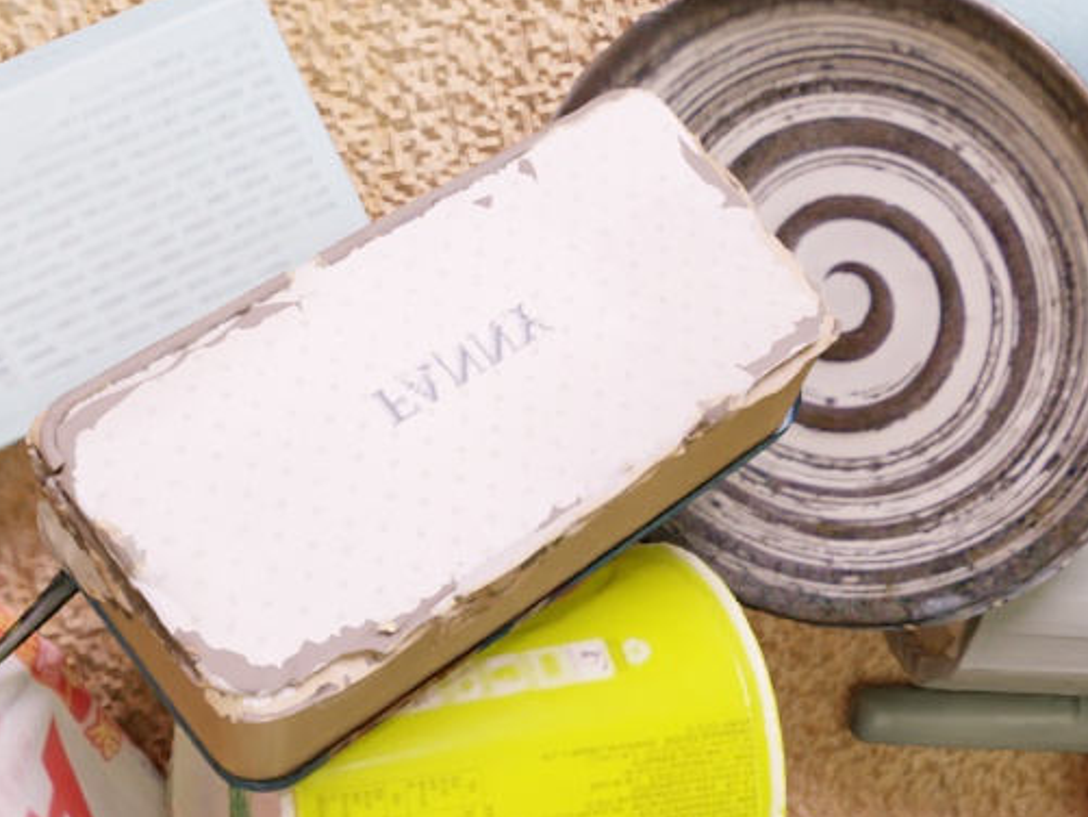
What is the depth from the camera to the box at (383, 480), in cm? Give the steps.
Opposite edges: (117, 639), (747, 193)
True size parallel to the image plane ≈ 17.5 cm
Size in the image = √((747 - 117)² + (639 - 193)²) = 772 px
Focal length ≈ 1990 px
Depth = focal length × true size / size in the image = 1990 × 17.5 / 772 = 45.1 cm
